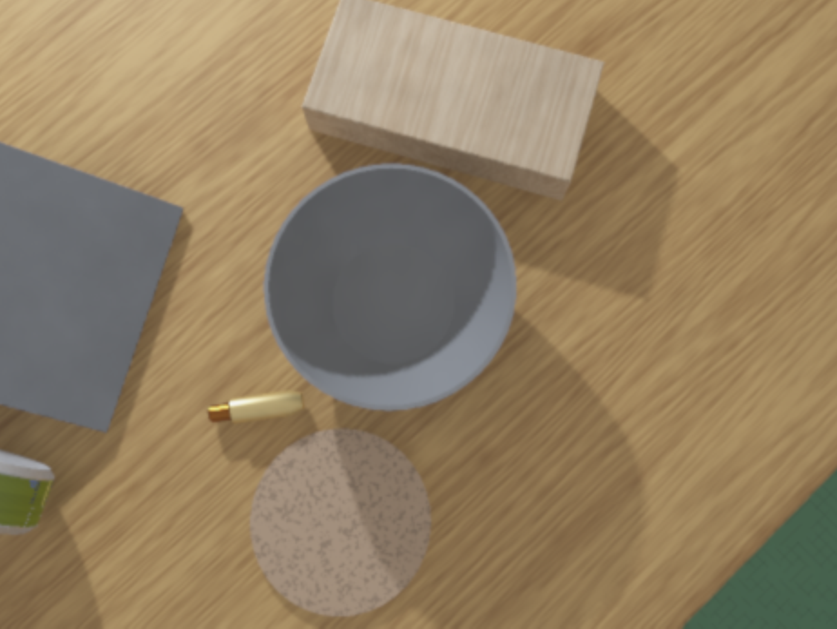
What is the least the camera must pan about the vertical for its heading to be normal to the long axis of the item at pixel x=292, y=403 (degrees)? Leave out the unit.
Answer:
8
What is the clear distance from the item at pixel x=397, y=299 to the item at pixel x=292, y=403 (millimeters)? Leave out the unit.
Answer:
22
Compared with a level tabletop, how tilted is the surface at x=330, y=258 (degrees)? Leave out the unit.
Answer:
45
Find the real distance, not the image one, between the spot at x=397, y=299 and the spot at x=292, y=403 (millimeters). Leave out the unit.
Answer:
89
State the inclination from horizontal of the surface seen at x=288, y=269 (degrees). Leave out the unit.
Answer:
64
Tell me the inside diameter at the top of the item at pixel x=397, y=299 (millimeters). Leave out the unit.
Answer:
134
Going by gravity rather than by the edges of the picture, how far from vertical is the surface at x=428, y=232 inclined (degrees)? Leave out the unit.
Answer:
45
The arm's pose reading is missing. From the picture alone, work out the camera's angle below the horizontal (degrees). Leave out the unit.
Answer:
79
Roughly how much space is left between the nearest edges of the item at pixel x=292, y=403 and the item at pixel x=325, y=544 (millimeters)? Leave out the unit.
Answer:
14
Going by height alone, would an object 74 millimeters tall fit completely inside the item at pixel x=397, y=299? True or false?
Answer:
False
